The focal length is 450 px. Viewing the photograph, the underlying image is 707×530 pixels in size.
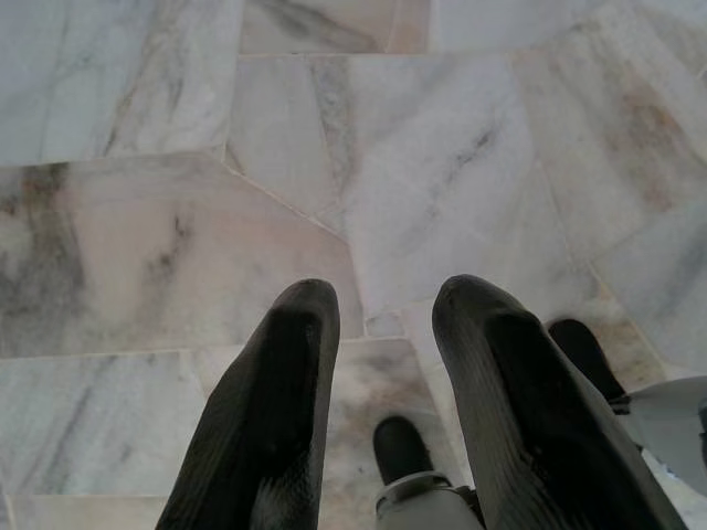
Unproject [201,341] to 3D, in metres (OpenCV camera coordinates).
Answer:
(-0.240, 0.115, 0.691)

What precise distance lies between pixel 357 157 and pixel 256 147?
16.5 cm

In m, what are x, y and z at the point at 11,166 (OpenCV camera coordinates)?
(-0.601, -0.176, 0.776)

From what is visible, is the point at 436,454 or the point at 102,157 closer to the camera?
the point at 436,454

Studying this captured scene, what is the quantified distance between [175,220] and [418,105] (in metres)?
0.432

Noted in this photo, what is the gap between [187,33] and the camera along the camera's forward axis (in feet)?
2.559

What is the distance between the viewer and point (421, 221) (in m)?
0.692

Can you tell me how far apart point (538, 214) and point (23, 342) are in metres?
0.835

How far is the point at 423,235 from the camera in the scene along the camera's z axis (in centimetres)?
68.9

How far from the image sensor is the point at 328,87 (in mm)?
737

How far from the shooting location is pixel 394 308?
2.210 ft

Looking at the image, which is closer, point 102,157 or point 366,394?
point 366,394

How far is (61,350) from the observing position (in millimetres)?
709

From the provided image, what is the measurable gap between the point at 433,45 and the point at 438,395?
560 millimetres

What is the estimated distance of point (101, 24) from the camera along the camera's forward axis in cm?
81.1

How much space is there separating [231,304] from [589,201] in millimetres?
571

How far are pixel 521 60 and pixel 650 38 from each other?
210mm

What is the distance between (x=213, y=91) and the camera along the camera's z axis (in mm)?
754

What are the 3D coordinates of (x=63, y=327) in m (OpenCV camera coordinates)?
(-0.469, 0.096, 0.713)

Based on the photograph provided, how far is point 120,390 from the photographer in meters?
0.694
